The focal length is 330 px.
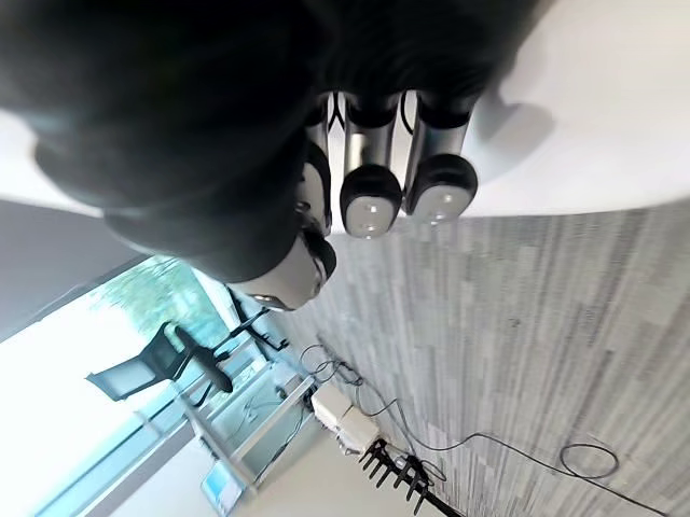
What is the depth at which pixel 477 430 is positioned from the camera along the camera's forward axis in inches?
55.49

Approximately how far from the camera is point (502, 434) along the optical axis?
1287mm

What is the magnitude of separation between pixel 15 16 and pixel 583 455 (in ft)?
4.705

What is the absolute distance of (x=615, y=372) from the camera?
776 mm

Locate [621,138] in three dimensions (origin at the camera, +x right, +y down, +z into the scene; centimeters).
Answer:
(10.1, -4.7, 11.4)

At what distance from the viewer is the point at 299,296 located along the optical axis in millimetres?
122

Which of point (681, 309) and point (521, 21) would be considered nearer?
point (521, 21)

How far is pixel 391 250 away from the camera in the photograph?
1080 millimetres

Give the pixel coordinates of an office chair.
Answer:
(161, 361)

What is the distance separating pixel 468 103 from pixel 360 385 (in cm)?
220.3

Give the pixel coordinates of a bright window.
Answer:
(66, 431)

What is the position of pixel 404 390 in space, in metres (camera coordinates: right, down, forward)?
(0.357, 0.623, 1.698)

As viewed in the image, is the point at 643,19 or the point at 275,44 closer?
the point at 275,44

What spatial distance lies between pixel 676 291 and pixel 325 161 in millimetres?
773

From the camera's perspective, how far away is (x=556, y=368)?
0.897 m

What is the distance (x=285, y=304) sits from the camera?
0.123 meters

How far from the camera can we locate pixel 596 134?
0.117m

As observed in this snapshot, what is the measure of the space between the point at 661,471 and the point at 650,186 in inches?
47.21

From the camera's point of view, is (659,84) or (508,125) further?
(508,125)
